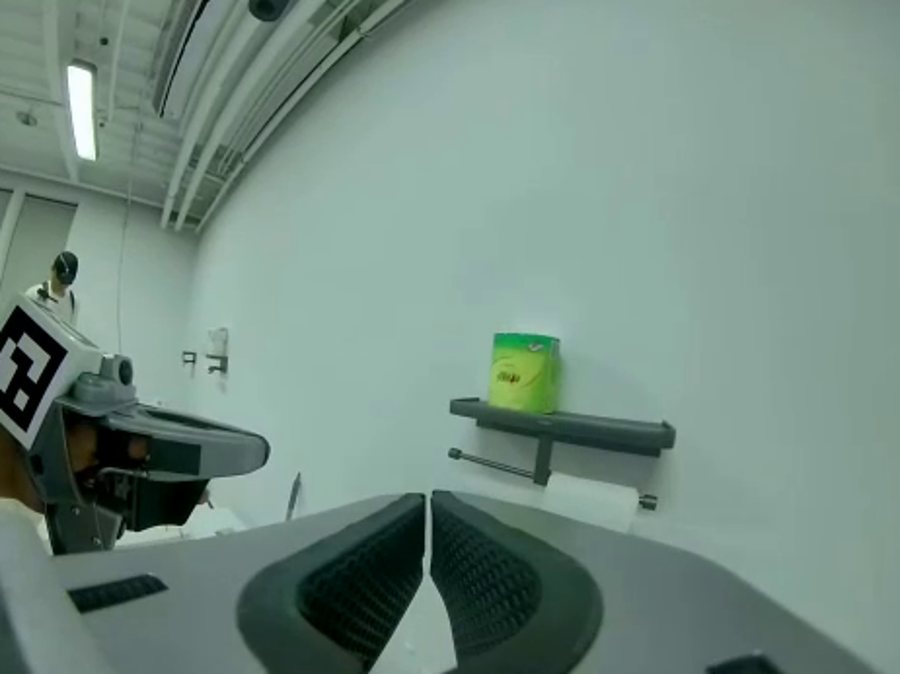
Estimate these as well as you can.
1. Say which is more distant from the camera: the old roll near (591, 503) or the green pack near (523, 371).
the green pack
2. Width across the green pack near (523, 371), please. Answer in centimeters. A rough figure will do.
9 cm
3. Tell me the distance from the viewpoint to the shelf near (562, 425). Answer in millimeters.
318 mm
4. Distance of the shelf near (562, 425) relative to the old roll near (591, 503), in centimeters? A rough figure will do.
10 cm
